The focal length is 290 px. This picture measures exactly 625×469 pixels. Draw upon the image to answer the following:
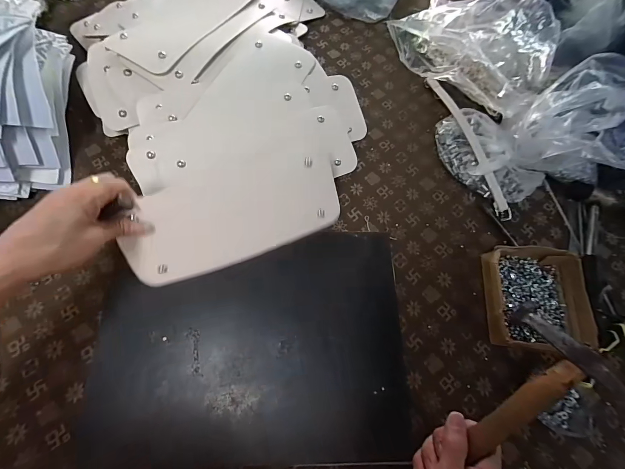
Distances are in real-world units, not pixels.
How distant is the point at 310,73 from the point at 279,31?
11.0 centimetres

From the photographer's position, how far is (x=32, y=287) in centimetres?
40.0

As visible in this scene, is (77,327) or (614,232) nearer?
(77,327)

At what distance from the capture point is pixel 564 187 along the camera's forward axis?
50.1 centimetres

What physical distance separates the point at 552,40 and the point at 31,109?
2.709 ft

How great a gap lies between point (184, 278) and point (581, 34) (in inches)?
31.86

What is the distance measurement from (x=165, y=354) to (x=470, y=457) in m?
0.38

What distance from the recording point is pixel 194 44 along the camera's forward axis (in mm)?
475

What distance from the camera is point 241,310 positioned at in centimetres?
39.6

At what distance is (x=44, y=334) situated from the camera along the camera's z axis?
1.250 ft

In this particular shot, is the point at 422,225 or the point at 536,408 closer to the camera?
the point at 536,408

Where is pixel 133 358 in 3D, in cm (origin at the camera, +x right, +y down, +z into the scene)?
(-23.1, 16.0, 37.6)

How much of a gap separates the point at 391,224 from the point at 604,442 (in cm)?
38.9

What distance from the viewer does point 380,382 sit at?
0.38 metres

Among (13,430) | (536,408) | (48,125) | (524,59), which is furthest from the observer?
(524,59)

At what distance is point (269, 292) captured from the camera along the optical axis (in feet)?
1.32

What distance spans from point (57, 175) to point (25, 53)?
168 millimetres

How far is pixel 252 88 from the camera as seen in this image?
1.576 feet

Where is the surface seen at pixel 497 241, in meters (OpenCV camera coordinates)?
(0.291, 0.011, 0.459)

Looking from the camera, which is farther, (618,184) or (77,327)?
(618,184)

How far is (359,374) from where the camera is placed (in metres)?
0.38

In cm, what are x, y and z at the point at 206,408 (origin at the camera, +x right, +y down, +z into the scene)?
(-13.1, 21.4, 36.0)

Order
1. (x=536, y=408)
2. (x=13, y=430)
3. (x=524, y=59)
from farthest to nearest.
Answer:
(x=524, y=59), (x=13, y=430), (x=536, y=408)
